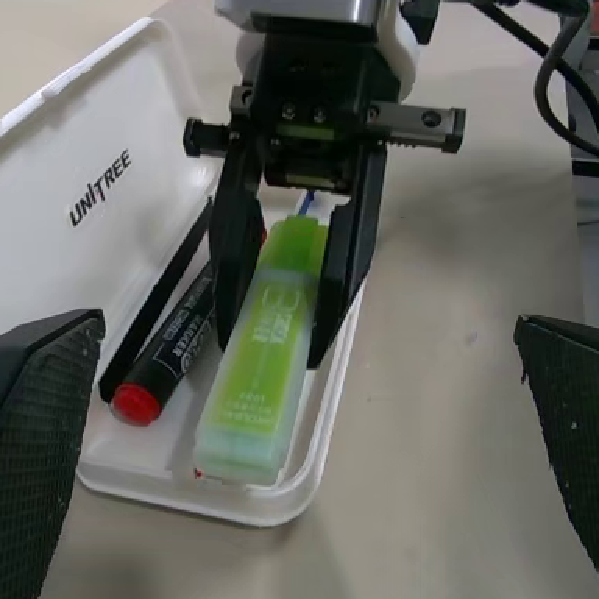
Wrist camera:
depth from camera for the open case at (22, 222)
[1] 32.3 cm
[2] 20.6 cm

2

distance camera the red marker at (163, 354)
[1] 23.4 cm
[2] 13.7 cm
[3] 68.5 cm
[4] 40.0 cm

1

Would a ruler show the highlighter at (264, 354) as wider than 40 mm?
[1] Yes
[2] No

2

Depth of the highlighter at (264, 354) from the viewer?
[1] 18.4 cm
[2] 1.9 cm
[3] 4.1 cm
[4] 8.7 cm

1

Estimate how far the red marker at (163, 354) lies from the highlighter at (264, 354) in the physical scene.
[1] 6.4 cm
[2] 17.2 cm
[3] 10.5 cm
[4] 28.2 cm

1

